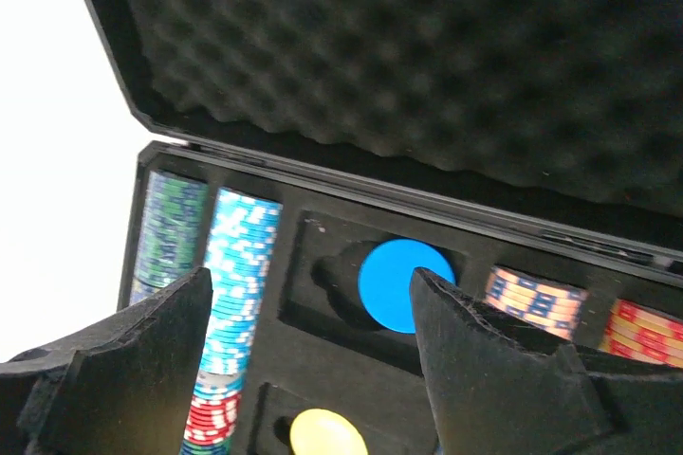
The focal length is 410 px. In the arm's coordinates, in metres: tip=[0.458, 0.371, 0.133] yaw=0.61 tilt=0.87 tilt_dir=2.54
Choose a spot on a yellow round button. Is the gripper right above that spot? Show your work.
Yellow round button: at (324, 435)
Spot straight below the gripper: (368, 245)
Offset right in the picture ≈ -0.026 m
Offset up in the picture ≈ -0.119 m
Picture right, in the arm's axes = (cos(yaw), sin(yaw)) = (cos(0.61), sin(0.61)) = (0.820, 0.573)
Picture up, in the arm's axes = (-sin(yaw), cos(yaw)) = (-0.573, 0.820)
Move = offset right * picture right + offset up * picture up = -0.026 * (0.820, 0.573) + (-0.119) * (-0.573, 0.820) = (0.047, -0.112) m
Goal = tip + move = (0.458, 0.371) + (0.047, -0.112) = (0.505, 0.259) m
Distance to move = sqrt(0.047^2 + (-0.112)^2) = 0.121 m
Lined up (within 0.02 m)? 0.121 >= 0.02, so no
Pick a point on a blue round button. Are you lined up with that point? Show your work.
Blue round button: at (402, 255)
Spot straight below the gripper: (368, 245)
Offset right in the picture ≈ 0.020 m
Offset up in the picture ≈ -0.003 m
Picture right, in the arm's axes = (cos(yaw), sin(yaw)) = (cos(0.61), sin(0.61)) = (0.820, 0.573)
Picture up, in the arm's axes = (-sin(yaw), cos(yaw)) = (-0.573, 0.820)
Move = offset right * picture right + offset up * picture up = 0.020 * (0.820, 0.573) + (-0.003) * (-0.573, 0.820) = (0.018, 0.009) m
Goal = tip + move = (0.458, 0.371) + (0.018, 0.009) = (0.476, 0.380) m
Distance to move = sqrt(0.018^2 + 0.009^2) = 0.02012 m
Lined up (within 0.02 m)? 0.02012 >= 0.02, so no
